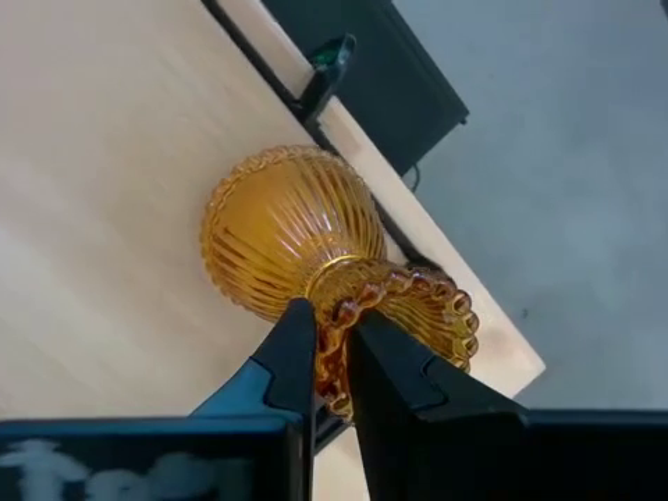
d(pixel (x=590, y=301), pixel (x=368, y=265)) (m): 1.56
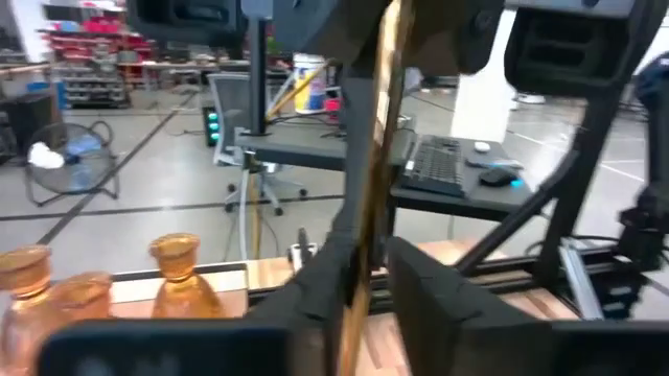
d(pixel (x=38, y=277), pixel (x=146, y=343)) (m): 0.32
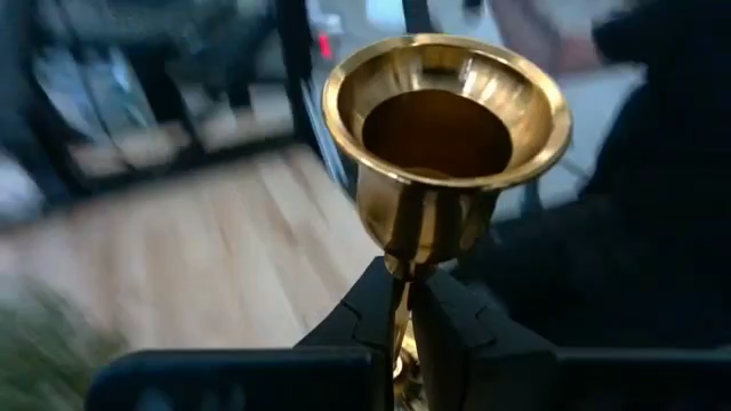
d(pixel (x=484, y=67), pixel (x=244, y=25)) (m): 0.51
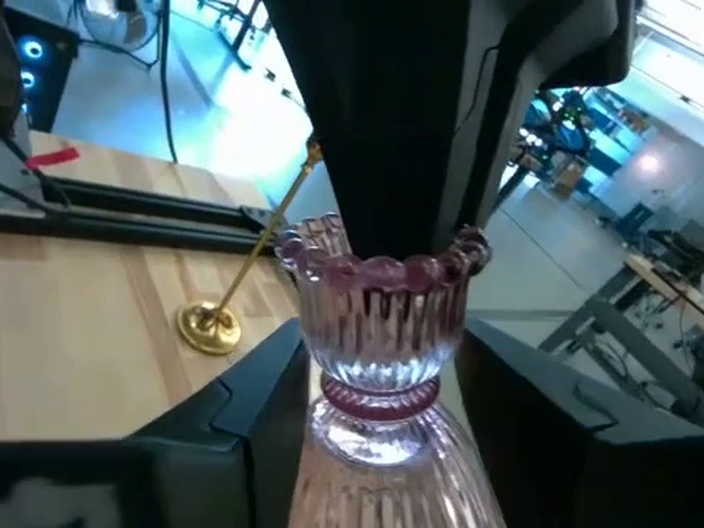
d(pixel (x=650, y=361), pixel (x=332, y=363)) (m): 2.91
